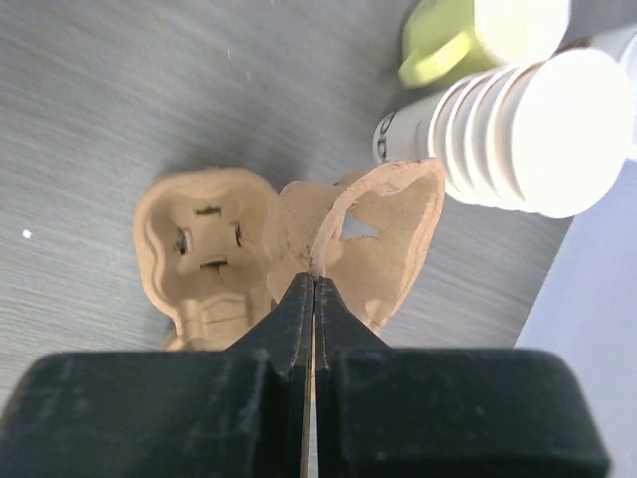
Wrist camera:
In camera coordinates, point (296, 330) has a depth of 9.0 cm.
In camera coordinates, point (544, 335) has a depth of 48.3 cm.
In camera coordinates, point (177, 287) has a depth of 29.0 cm.
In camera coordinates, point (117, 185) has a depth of 29.9 cm.
